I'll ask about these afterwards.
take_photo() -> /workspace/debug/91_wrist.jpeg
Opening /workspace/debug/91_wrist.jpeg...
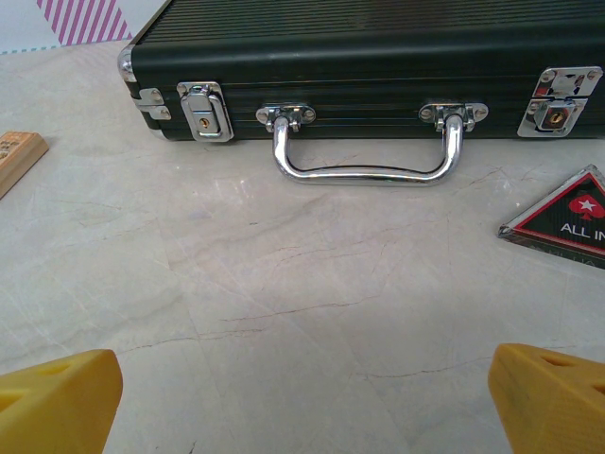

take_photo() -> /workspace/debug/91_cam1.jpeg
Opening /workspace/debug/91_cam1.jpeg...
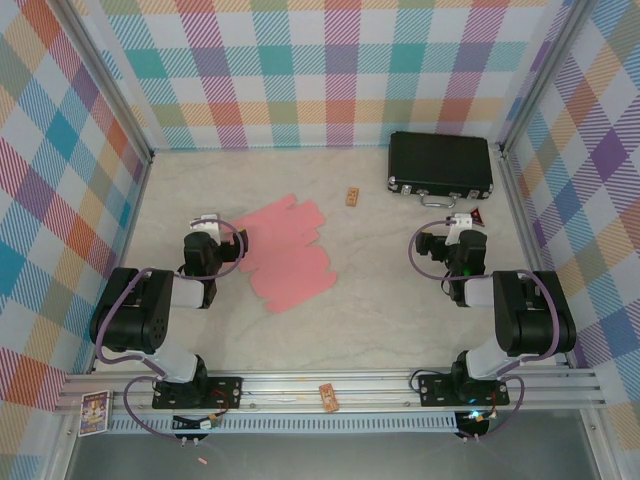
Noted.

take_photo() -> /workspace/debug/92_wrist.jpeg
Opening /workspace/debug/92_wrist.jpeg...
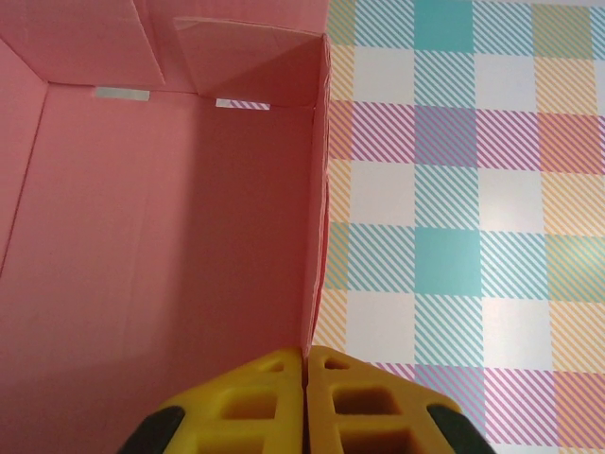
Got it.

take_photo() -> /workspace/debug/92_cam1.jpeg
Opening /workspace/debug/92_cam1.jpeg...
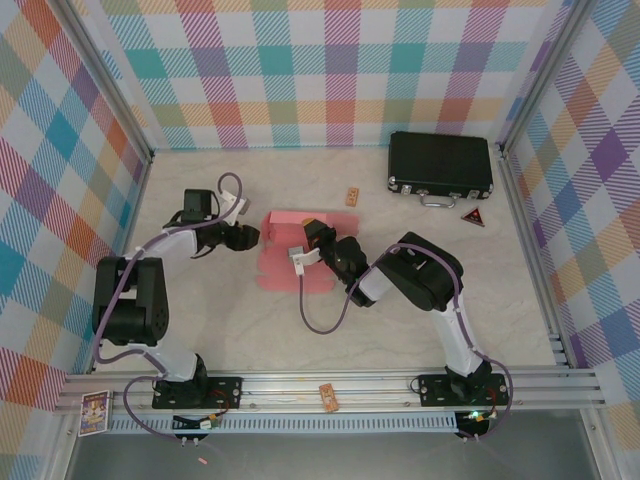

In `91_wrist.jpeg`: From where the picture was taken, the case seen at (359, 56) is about 191 mm away.
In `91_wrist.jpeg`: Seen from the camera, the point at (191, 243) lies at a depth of 205 mm.
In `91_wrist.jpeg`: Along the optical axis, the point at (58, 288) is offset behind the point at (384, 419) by 57 mm.
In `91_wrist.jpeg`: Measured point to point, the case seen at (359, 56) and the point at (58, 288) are 201 mm apart.
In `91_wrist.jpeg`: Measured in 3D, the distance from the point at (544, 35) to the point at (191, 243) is 205 mm.
